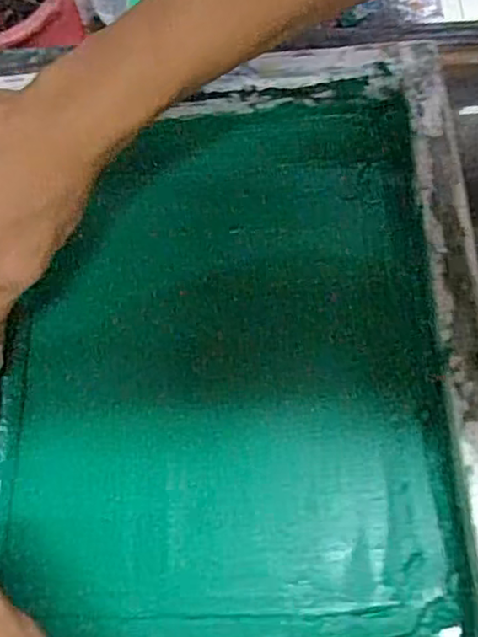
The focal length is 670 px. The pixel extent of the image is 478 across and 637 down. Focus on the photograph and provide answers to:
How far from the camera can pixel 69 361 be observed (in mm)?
386

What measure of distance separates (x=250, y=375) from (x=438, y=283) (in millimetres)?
118

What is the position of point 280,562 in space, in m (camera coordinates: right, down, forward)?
(0.020, 0.118, 0.349)

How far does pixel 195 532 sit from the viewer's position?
1.177 feet

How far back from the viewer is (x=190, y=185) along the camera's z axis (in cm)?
41.4

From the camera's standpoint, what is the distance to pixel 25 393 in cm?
37.6

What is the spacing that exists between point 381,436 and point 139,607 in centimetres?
14.7

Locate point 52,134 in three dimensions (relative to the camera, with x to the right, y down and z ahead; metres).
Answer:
(-0.084, -0.084, 0.293)

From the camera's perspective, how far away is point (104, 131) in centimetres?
29.2

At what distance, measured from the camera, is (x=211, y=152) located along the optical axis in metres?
0.41

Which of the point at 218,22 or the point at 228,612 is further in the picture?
the point at 228,612

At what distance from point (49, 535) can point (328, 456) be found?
14.8 cm

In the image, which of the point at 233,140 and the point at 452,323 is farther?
the point at 233,140

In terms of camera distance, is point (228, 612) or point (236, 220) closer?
point (228, 612)

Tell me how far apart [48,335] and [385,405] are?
0.633ft

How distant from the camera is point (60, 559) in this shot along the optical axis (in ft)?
1.16

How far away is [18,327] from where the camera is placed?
386 mm

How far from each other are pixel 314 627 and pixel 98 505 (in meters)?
0.12

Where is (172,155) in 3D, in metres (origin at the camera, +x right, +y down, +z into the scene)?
(-0.042, -0.104, 0.411)

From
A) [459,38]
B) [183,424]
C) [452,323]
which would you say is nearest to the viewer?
[452,323]

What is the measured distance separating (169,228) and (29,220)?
0.407 ft

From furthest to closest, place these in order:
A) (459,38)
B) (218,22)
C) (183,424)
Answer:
(459,38)
(183,424)
(218,22)

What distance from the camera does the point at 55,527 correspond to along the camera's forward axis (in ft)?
1.18
